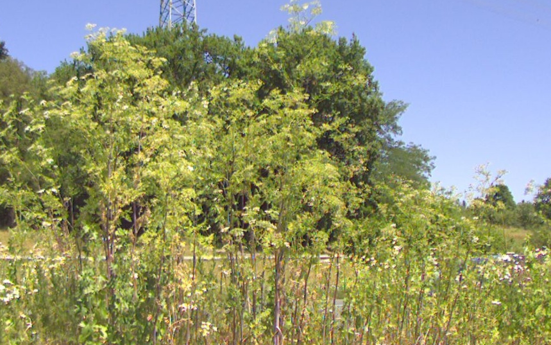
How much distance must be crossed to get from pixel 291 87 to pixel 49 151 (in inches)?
45.3

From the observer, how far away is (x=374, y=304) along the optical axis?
11.9 ft

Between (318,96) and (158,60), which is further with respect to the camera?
(318,96)

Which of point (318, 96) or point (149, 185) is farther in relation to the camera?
point (318, 96)

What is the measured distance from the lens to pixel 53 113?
2.32m

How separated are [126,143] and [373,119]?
63.7m

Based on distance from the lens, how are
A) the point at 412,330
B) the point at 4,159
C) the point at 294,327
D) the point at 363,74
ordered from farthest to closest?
the point at 412,330, the point at 294,327, the point at 4,159, the point at 363,74

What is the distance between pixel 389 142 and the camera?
250 feet

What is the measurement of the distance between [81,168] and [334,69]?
119 centimetres

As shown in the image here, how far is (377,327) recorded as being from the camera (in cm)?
325

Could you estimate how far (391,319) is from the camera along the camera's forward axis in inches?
143

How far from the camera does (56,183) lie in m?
3.18

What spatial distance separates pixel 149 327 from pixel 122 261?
4.63 feet

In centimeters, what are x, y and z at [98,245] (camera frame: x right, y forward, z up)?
(-71, 245, -28)

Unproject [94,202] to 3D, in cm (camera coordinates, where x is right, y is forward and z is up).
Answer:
(-71, 239, -11)

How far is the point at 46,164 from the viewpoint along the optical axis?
309 centimetres

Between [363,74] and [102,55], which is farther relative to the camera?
[363,74]

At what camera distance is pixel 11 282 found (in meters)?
2.72

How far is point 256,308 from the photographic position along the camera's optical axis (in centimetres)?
323

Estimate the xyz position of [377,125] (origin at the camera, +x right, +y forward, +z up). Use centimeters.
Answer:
(1095, 7505, 486)

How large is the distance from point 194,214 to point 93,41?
96 cm

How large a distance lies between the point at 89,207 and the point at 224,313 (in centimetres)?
79

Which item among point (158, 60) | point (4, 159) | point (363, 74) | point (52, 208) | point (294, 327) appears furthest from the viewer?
point (294, 327)
